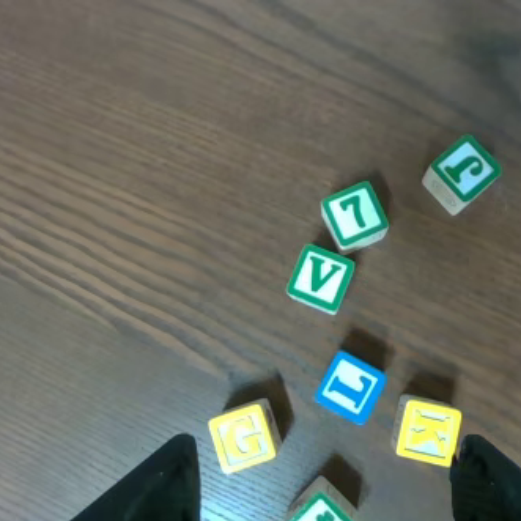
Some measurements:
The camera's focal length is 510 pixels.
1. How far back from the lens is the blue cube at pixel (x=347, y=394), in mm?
About 272 mm.
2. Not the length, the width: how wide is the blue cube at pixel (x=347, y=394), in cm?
About 2.9 cm.
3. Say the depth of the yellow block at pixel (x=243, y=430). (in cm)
About 27.2 cm.
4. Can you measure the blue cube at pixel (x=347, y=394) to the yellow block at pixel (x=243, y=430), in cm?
About 5.9 cm.
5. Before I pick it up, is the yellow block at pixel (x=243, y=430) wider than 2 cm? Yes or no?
Yes.
